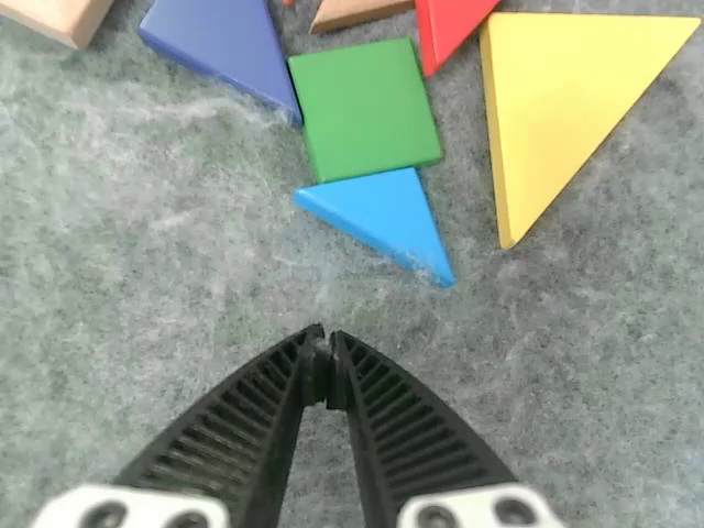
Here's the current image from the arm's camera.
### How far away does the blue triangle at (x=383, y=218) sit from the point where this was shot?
The depth is 12.9 cm.

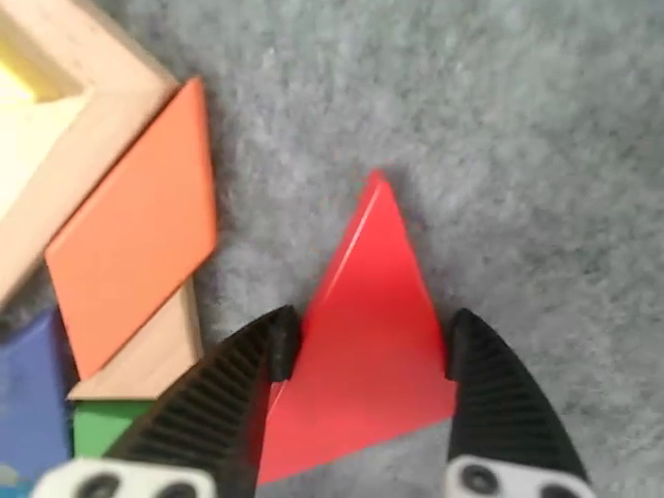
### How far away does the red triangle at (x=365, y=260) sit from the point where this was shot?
The depth is 10.1 cm.

